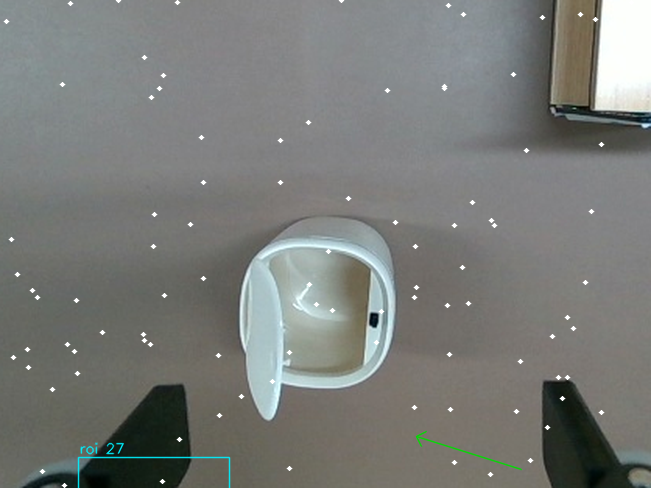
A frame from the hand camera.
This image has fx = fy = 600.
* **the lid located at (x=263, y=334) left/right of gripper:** left
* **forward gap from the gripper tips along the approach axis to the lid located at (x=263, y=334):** 34.4 cm
